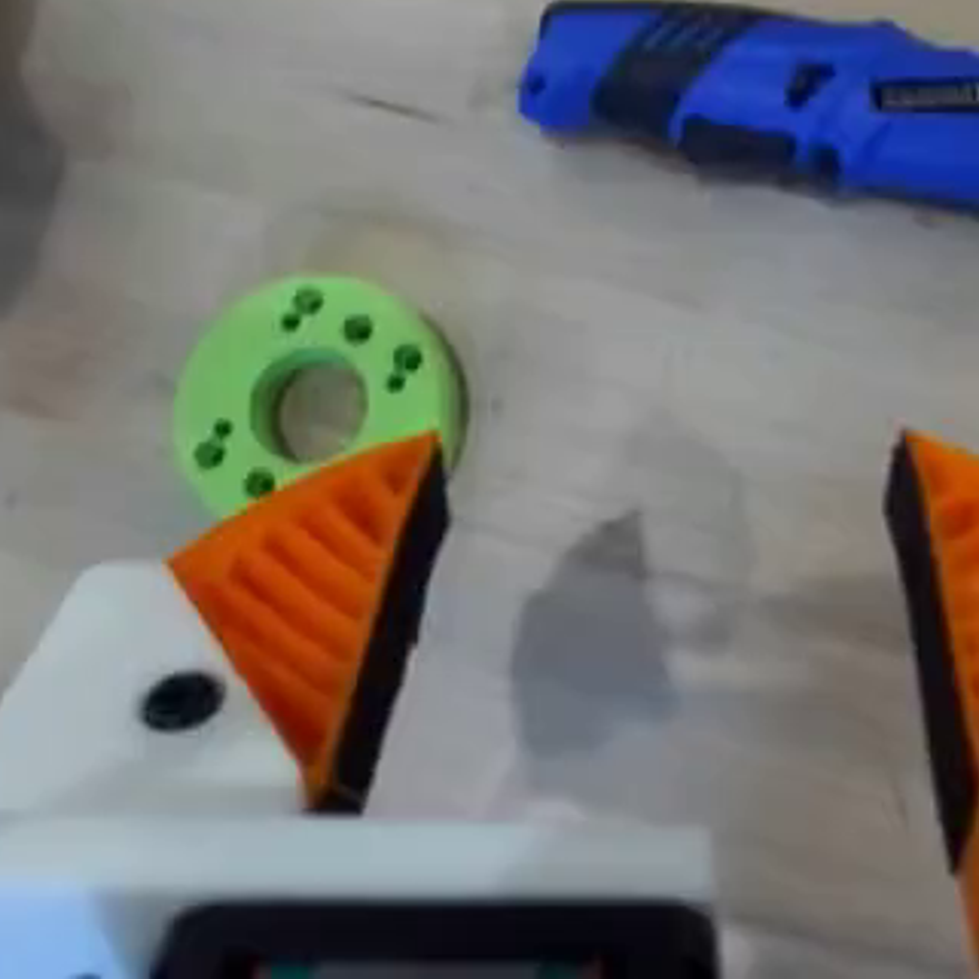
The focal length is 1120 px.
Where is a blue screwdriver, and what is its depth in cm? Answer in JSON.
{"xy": [852, 108], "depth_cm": 33.3}
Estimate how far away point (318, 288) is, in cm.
35.7
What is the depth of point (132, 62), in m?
0.400
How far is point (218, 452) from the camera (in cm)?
35.7
